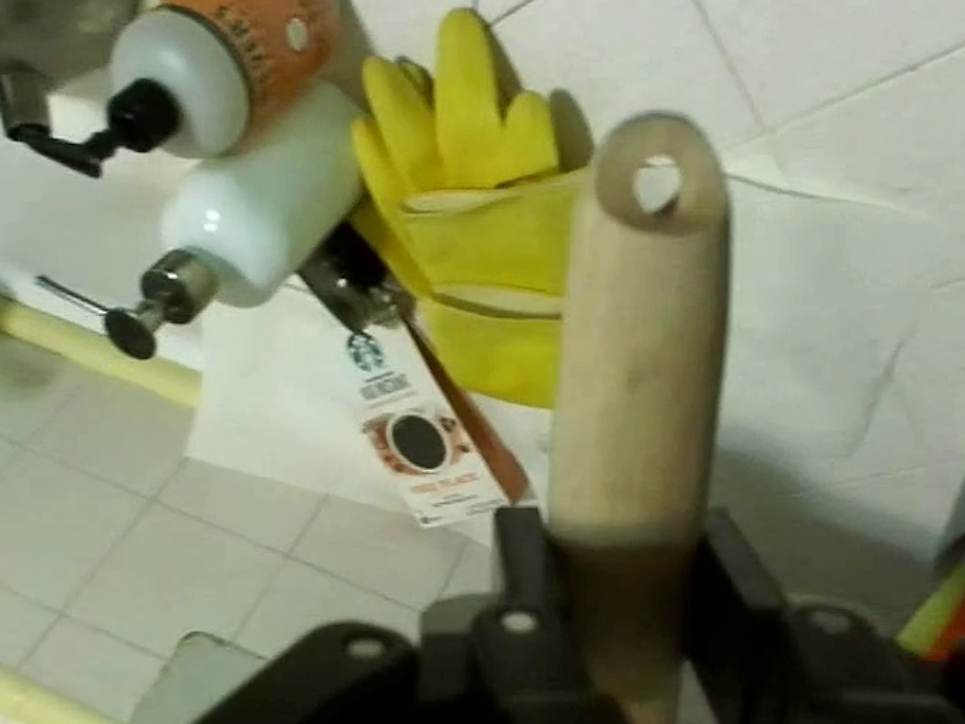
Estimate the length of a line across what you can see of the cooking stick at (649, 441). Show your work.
Actual span ≈ 2.2 cm
Endpoints: (553, 431), (713, 448)
Apparent span = √((713 - 553)² + (448 - 431)²) = 161 px
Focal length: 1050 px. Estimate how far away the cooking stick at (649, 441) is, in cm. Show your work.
Distance from the camera = focal length × actual span / apparent span = 1050 × 2.2 / 161 = 14.3 cm
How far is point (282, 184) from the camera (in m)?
0.51
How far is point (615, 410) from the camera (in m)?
0.14
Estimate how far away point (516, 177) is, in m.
0.53
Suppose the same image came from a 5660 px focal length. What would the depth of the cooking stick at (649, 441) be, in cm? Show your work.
Distance from the camera = focal length × actual span / apparent span = 5660 × 2.2 / 161 = 77.3 cm
